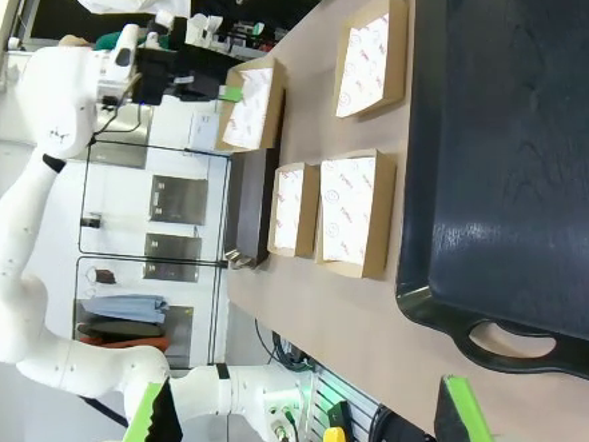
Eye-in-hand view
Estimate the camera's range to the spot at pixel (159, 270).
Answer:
about 4.02 meters
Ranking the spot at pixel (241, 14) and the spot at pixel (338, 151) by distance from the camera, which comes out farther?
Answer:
the spot at pixel (241, 14)
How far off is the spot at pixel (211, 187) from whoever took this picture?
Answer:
about 4.16 meters
